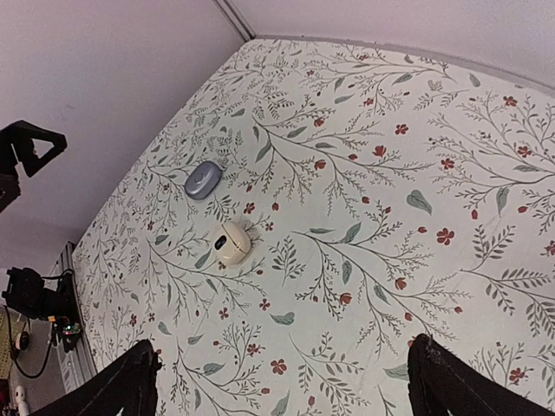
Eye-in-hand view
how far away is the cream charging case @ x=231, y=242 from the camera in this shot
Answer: That's 33.5 cm.
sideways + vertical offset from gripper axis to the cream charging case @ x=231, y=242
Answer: You'd move 5.4 cm to the left and 9.2 cm down.
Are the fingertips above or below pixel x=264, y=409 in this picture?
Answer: In the picture, the fingertips are above pixel x=264, y=409.
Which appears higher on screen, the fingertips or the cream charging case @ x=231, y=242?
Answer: The cream charging case @ x=231, y=242 is higher in the camera image.
